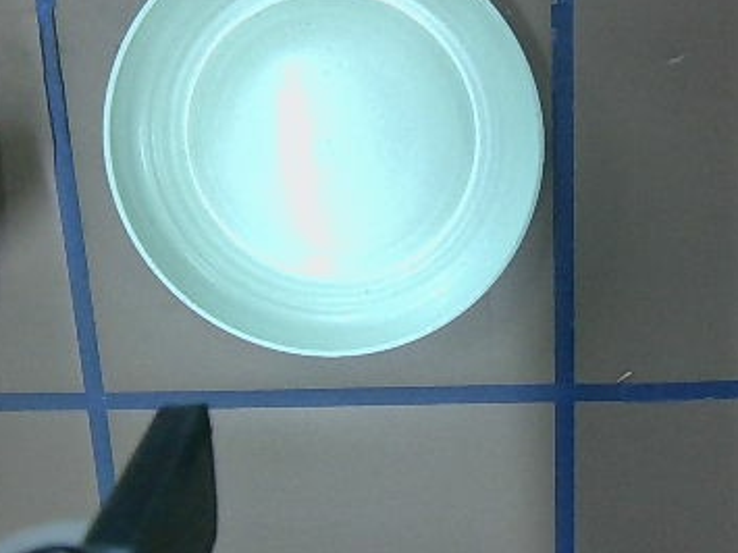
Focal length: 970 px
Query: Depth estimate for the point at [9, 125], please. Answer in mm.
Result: About 472 mm
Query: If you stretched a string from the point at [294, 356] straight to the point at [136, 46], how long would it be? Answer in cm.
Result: About 16.9 cm
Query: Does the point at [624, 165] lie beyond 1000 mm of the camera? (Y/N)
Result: N
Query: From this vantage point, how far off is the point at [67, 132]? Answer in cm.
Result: About 47.0 cm
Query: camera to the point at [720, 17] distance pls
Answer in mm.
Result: About 418 mm
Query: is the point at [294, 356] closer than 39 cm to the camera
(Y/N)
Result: N
